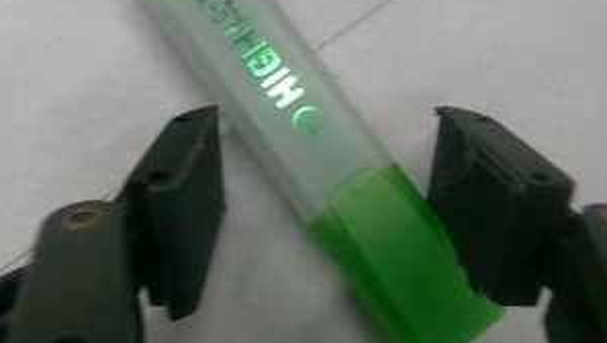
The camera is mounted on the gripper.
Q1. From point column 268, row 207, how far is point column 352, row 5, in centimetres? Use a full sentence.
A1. distance from point column 268, row 207 to point column 352, row 5 is roughly 5.6 cm

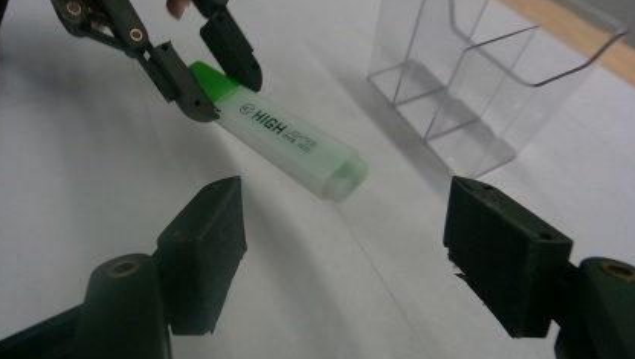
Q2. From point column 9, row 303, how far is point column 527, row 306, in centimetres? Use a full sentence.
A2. distance from point column 9, row 303 to point column 527, row 306 is roughly 23.9 cm

